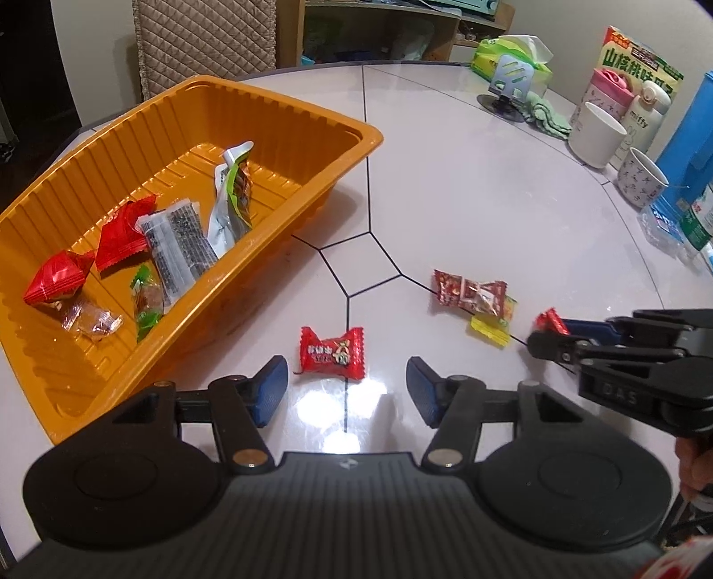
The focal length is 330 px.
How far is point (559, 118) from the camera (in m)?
0.437
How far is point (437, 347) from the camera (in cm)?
21.3
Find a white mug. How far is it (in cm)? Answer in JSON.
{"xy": [595, 136], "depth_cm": 36.2}
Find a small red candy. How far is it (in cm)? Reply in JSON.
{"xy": [332, 354], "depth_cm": 18.1}
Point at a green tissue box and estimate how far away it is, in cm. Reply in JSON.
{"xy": [515, 50], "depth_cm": 45.9}
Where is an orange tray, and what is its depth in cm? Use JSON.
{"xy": [312, 116], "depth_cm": 23.6}
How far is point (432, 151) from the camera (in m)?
0.342
